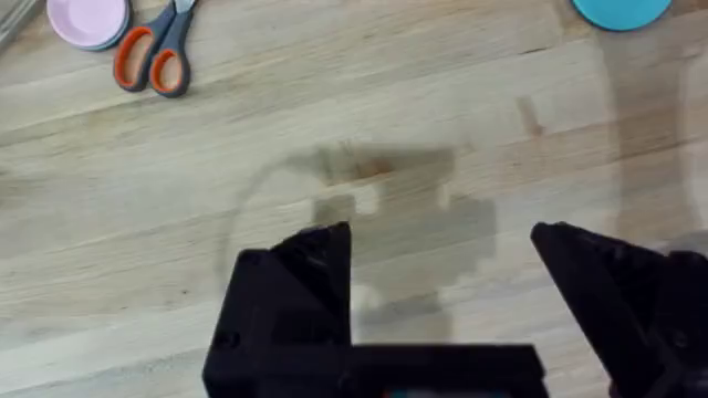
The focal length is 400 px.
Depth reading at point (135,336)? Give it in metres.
0.439 m
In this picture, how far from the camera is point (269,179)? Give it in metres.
0.434 m
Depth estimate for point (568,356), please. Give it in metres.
0.436 m
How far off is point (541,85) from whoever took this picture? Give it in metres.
0.430 m
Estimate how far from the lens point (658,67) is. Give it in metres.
0.429 m
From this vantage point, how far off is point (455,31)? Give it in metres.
0.430 m
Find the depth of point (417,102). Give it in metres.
0.431 m
